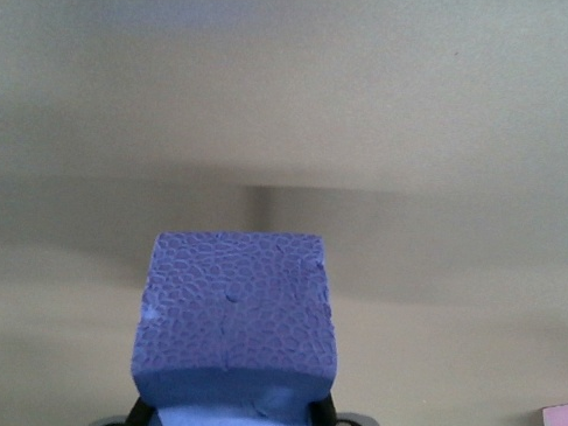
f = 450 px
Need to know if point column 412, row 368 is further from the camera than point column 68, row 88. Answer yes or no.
yes
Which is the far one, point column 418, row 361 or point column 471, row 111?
Point column 418, row 361 sits farther back.
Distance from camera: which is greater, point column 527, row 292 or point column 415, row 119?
Farther: point column 527, row 292
